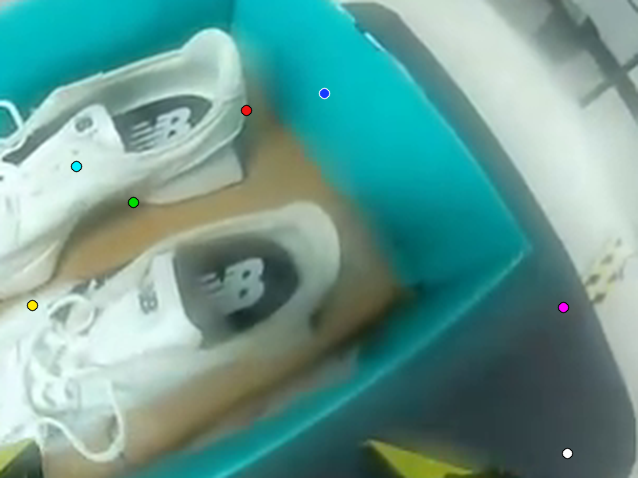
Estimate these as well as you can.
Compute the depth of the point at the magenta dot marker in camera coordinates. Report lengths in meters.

0.432m

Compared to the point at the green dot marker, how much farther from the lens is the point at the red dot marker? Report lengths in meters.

0.055m

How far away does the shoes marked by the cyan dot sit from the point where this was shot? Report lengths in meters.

0.238m

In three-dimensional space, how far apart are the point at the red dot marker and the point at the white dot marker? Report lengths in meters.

0.475m

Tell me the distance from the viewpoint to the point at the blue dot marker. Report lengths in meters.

0.312m

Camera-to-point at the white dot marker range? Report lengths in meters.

0.384m

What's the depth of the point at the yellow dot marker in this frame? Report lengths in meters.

0.234m

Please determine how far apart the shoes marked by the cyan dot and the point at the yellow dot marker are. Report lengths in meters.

0.093m

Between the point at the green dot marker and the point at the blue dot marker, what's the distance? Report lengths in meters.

0.168m

